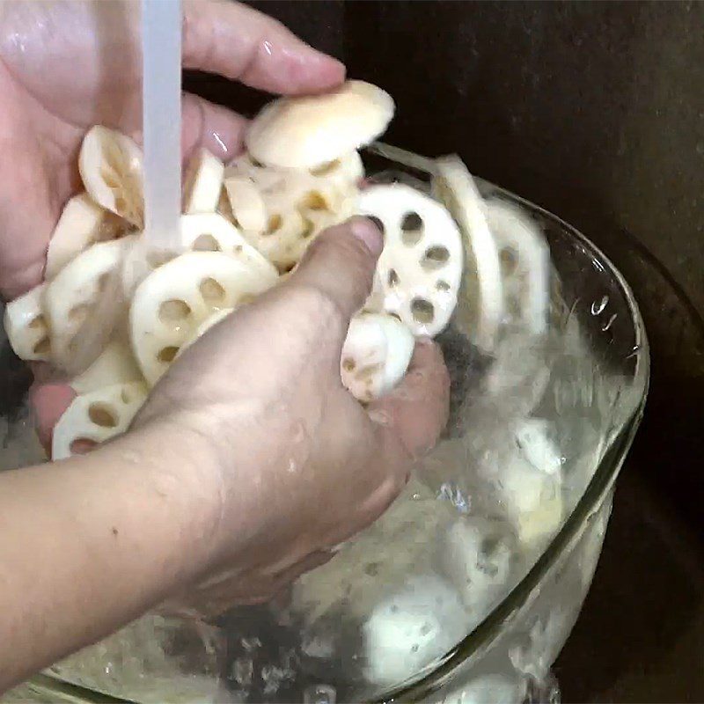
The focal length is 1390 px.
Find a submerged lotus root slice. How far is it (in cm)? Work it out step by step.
Pixel: (475, 250)
Edge pixels: (452, 157), (491, 350)
Apparent size = sqrt((491 - 452)**2 + (350 - 157)**2) = 197 px
Real size ~ 7.0 cm
Distance from the camera = focal length * real size / apparent size = 1390 * 7.0 / 197 = 49.4 cm
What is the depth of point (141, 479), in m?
0.35
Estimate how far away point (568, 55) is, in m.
0.52
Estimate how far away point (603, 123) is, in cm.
51.7
